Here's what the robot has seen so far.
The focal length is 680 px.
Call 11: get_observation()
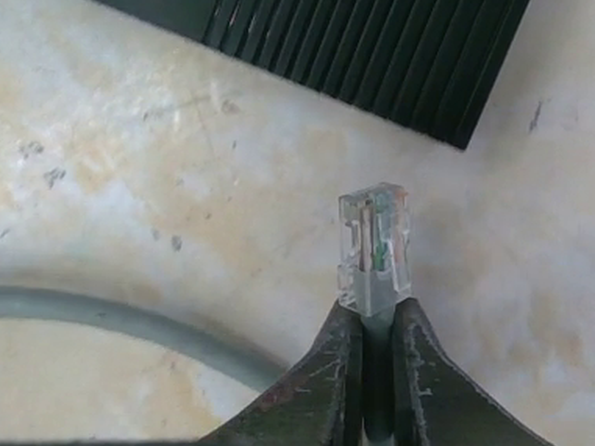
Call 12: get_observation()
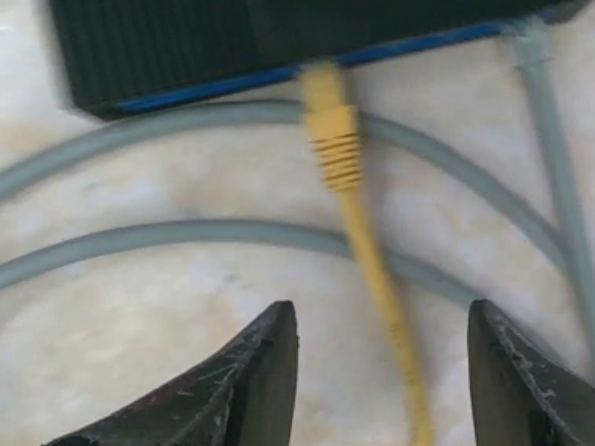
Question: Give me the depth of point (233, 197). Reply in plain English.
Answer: 200 millimeters or so.

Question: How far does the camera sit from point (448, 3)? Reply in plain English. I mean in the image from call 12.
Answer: Depth: 168 millimeters.

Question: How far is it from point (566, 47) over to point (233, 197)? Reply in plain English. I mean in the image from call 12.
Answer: Just about 108 millimeters.

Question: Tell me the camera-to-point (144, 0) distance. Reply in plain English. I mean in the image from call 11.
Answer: Approximately 120 millimeters.

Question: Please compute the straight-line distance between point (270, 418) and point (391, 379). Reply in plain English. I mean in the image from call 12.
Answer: About 99 millimeters apart.

